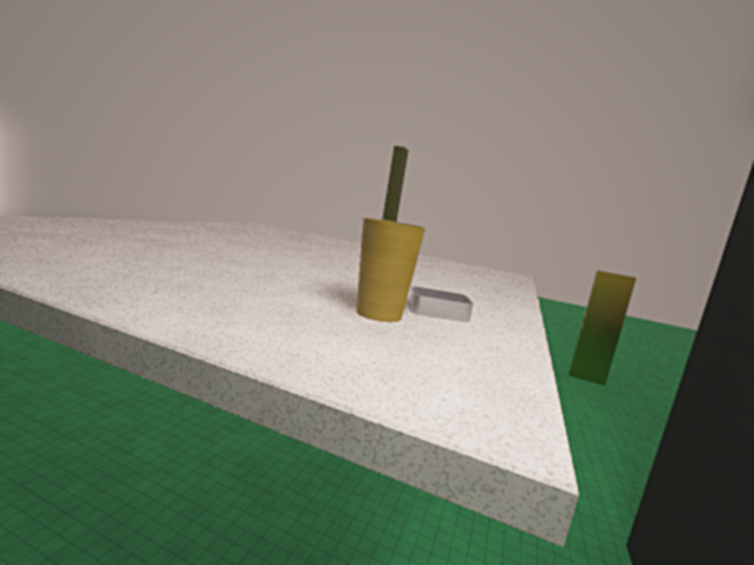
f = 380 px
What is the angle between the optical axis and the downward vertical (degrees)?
79°.
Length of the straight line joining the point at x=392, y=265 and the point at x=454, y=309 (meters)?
0.099 meters.
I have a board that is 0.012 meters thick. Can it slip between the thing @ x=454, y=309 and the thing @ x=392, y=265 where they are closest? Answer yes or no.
Yes.
